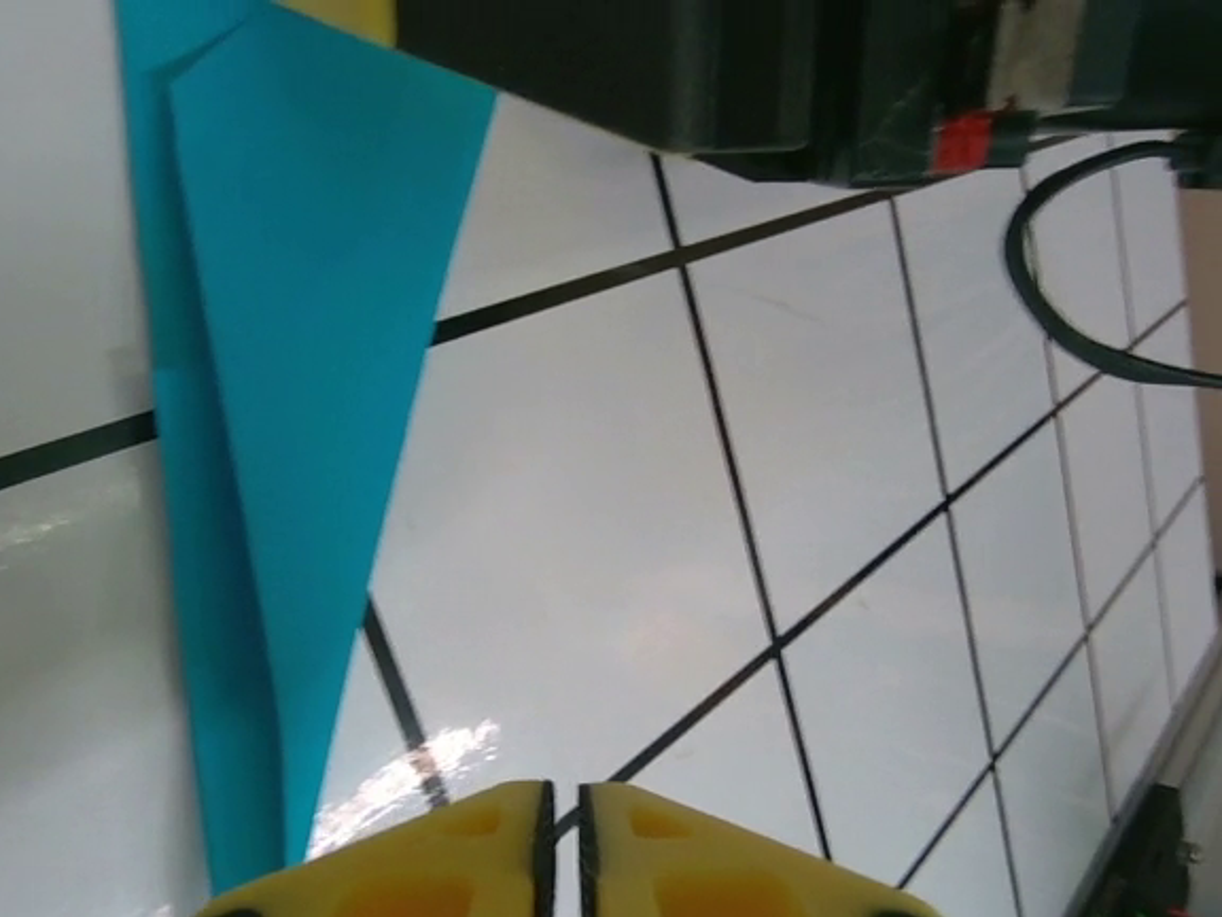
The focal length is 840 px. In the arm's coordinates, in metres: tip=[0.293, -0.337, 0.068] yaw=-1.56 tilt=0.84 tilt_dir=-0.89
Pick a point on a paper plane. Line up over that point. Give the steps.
Paper plane: pixel (285, 425)
Going straight down, the gripper lands at: (336, 728)
Gap right in the picture ~ -0.008 m
Gap up in the picture ~ 0.049 m
Picture right, in the arm's axes = (cos(yaw), sin(yaw)) = (cos(-1.56), sin(-1.56)) = (0.011, -1.000)
Picture up, in the arm's axes = (-sin(yaw), cos(yaw)) = (1.000, 0.011)
Move = gap right * picture right + gap up * picture up = -0.008 * (0.011, -1.000) + 0.049 * (1.000, 0.011) = (0.049, 0.009) m
New position = tip + move = (0.293, -0.337) + (0.049, 0.009) = (0.342, -0.328) m
Distance to move = sqrt(0.049**2 + 0.009**2) = 0.050 m
Lined up to begin with (within 0.02 m)? 0.050 >= 0.02, so no
